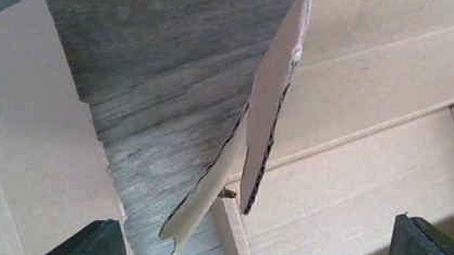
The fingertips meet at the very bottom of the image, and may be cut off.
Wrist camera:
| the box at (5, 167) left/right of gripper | left |
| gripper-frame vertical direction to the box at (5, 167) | down |
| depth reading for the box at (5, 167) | 20.8 cm |
